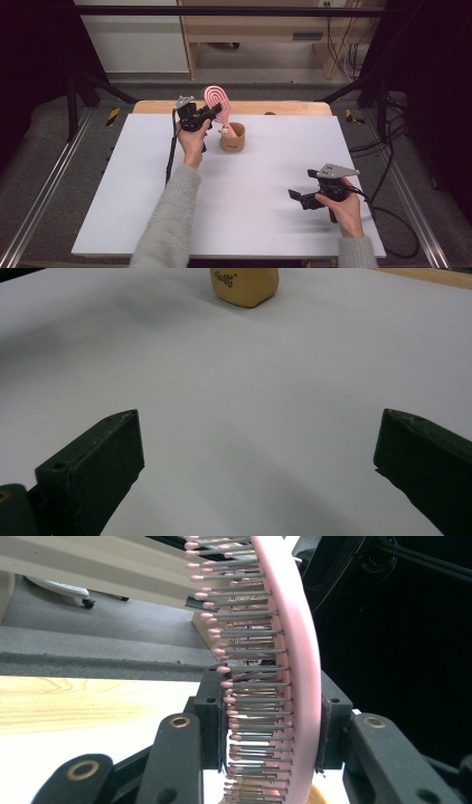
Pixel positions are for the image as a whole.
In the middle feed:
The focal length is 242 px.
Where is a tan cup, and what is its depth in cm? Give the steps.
Location: (243, 286)
Endpoints: (212, 287), (276, 287)
Size in the image = 276 - 212 = 64 px
Real size: about 7.7 cm
Distance = focal length * real size / size in the image = 242 * 7.7 / 64 = 29.1 cm
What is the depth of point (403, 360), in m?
0.205
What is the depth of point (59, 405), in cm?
21.1
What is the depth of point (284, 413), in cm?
18.1
